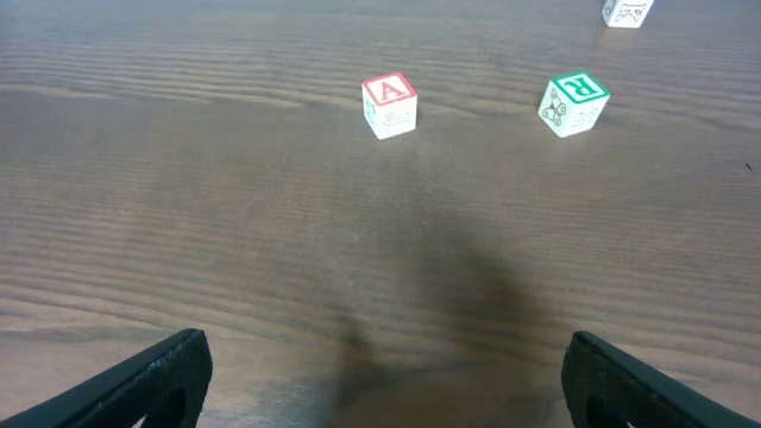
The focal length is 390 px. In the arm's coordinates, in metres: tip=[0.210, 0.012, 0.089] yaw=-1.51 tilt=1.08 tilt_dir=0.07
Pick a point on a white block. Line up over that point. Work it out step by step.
White block: at (627, 17)
Going straight down, the gripper lands at: (383, 415)
Gap right in the image ~ 0.220 m
Gap up in the image ~ 0.324 m
Image right, in the arm's axes = (cos(yaw), sin(yaw)) = (cos(-1.51), sin(-1.51)) = (0.061, -0.998)
Image up, in the arm's axes = (-sin(yaw), cos(yaw)) = (0.998, 0.061)
Move = gap right * image right + gap up * image up = 0.220 * (0.061, -0.998) + 0.324 * (0.998, 0.061) = (0.337, -0.200) m
New position = tip + move = (0.210, 0.012) + (0.337, -0.200) = (0.547, -0.188) m
Distance to move = sqrt(0.337**2 + (-0.200)**2) = 0.392 m
Lined up before the move (within 0.02 m)? 0.392 >= 0.02, so no
